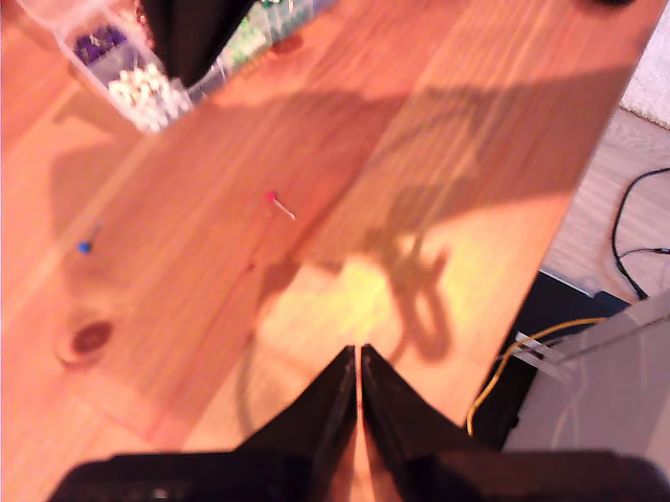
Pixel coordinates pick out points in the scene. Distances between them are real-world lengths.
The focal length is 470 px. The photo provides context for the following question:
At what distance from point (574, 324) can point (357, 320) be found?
702mm

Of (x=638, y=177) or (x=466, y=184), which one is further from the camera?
(x=638, y=177)

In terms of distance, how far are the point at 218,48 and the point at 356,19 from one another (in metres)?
0.12

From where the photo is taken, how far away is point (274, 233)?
0.665 ft

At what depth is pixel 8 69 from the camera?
22.5 centimetres

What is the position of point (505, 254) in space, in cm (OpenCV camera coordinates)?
(6.9, -0.1, 20.0)

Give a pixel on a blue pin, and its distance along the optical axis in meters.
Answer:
(85, 248), 0.199 meters

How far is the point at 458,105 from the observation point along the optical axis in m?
0.22

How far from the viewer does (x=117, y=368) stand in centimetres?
18.6

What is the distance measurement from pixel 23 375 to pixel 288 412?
14.6 cm

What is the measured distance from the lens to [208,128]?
217 millimetres

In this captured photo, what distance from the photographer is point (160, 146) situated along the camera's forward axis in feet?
0.70

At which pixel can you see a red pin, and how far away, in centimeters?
(274, 200), 20.7 centimeters

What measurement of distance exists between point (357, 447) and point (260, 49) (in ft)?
0.59

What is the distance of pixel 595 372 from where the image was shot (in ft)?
1.80

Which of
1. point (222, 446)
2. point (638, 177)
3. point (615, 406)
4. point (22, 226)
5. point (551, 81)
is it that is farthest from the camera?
point (638, 177)

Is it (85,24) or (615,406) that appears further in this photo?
(615,406)

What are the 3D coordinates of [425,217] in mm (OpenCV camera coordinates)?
(36, -17, 205)

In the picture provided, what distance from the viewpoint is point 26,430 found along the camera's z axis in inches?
7.03
